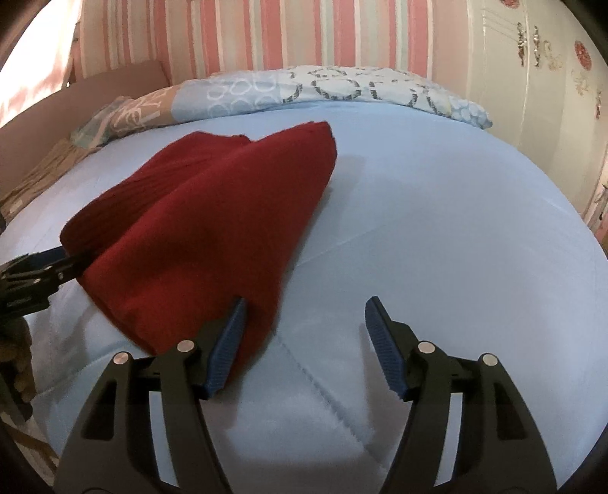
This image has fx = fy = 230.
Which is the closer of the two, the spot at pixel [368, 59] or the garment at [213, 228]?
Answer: The garment at [213, 228]
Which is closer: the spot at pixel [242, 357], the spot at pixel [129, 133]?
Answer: The spot at pixel [242, 357]
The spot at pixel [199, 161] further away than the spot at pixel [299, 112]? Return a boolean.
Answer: False
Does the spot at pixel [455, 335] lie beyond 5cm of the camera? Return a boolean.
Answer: True
